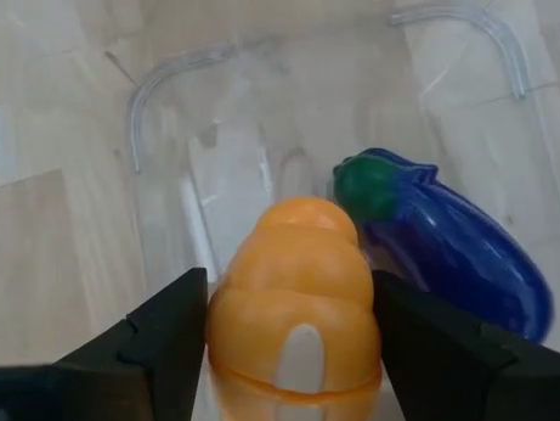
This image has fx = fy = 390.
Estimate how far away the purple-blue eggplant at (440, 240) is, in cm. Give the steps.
True size ~ 6.9 cm
Endpoints: (349, 157), (545, 335)
Size in the image = sqrt((545 - 349)**2 + (335 - 157)**2) = 265 px
Depth = focal length * true size / size in the image = 390 * 6.9 / 265 = 10.2 cm
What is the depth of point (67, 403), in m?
0.040
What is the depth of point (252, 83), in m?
0.142
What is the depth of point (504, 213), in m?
0.130
